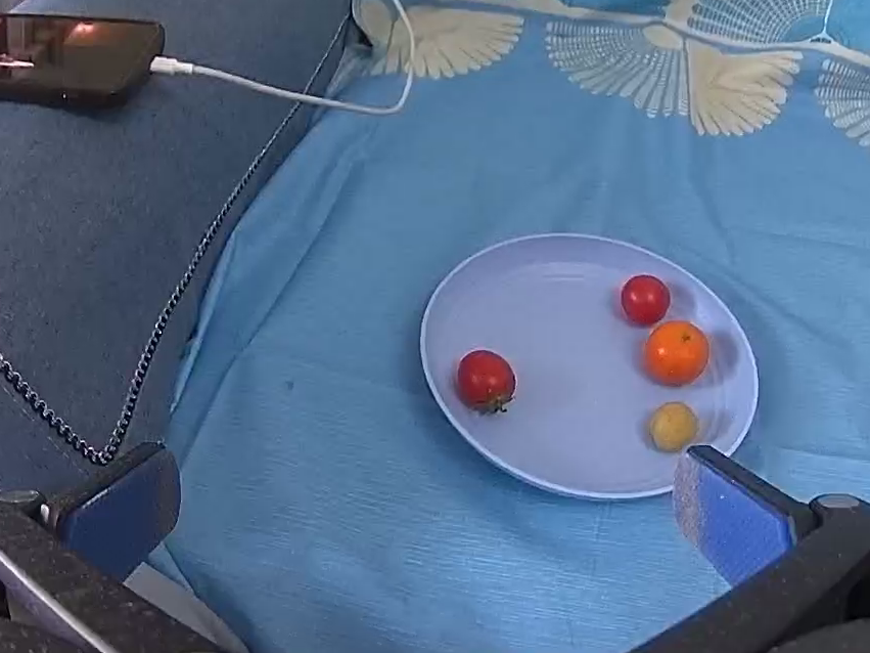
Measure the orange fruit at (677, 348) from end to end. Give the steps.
Actual span: about 3.8 cm
Edge pixels: (671, 385), (682, 321)
Apparent span = sqrt((682 - 671)^2 + (385 - 321)^2) = 65 px
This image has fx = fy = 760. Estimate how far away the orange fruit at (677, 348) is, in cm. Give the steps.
Depth = focal length * actual span / apparent span = 760 * 3.8 / 65 = 44.4 cm
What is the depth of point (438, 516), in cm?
36.2
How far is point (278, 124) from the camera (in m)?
0.55
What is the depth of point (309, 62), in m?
0.60
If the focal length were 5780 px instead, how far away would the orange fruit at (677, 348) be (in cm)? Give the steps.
Depth = focal length * actual span / apparent span = 5780 * 3.8 / 65 = 337.9 cm
